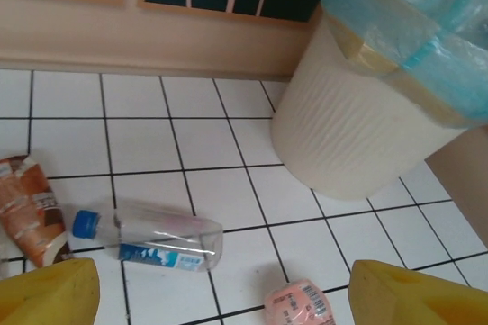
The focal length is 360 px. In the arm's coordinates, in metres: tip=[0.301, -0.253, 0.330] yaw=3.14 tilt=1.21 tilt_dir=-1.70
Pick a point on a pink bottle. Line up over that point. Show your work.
Pink bottle: pixel (306, 320)
Where the gripper would land: below the picture
Offset right in the picture ≈ 0.178 m
Offset up in the picture ≈ 0.071 m
Picture right, in the arm's axes = (cos(yaw), sin(yaw)) = (cos(3.14), sin(3.14)) = (-1.000, 0.002)
Picture up, in the arm's axes = (-sin(yaw), cos(yaw)) = (-0.002, -1.000)
Move = offset right · picture right + offset up · picture up = 0.178 · (-1.000, 0.002) + 0.071 · (-0.002, -1.000) = (-0.178, -0.071) m
Target = tip + move = (0.301, -0.253) + (-0.178, -0.071) = (0.123, -0.324) m
Length of the move = √((-0.178)² + (-0.071)²) = 0.192 m
Lined up before the move (within 0.02 m)? 0.192 ≥ 0.02, so no
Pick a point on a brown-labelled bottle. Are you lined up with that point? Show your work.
Brown-labelled bottle: pixel (22, 209)
Where the gripper would land: below the picture
Offset right in the picture ≈ -0.120 m
Offset up in the picture ≈ 0.151 m
Picture right, in the arm's axes = (cos(yaw), sin(yaw)) = (cos(3.14), sin(3.14)) = (-1.000, 0.002)
Picture up, in the arm's axes = (-sin(yaw), cos(yaw)) = (-0.002, -1.000)
Move = offset right · picture right + offset up · picture up = -0.120 · (-1.000, 0.002) + 0.151 · (-0.002, -1.000) = (0.120, -0.151) m
Target = tip + move = (0.301, -0.253) + (0.120, -0.151) = (0.421, -0.404) m
Length of the move = √(0.120² + (-0.151)²) = 0.193 m
Lined up (within 0.02 m)? 0.193 ≥ 0.02, so no
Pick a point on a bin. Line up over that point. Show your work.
Bin: pixel (365, 109)
Where the gripper would land: below the picture
Offset right in the picture ≈ 0.233 m
Offset up in the picture ≈ 0.288 m
Picture right, in the arm's axes = (cos(yaw), sin(yaw)) = (cos(3.14), sin(3.14)) = (-1.000, 0.002)
Picture up, in the arm's axes = (-sin(yaw), cos(yaw)) = (-0.002, -1.000)
Move = offset right · picture right + offset up · picture up = 0.233 · (-1.000, 0.002) + 0.288 · (-0.002, -1.000) = (-0.234, -0.288) m
Target = tip + move = (0.301, -0.253) + (-0.234, -0.288) = (0.067, -0.541) m
Length of the move = √((-0.234)² + (-0.288)²) = 0.371 m
Lined up before the move (within 0.02 m)? 0.371 ≥ 0.02, so no
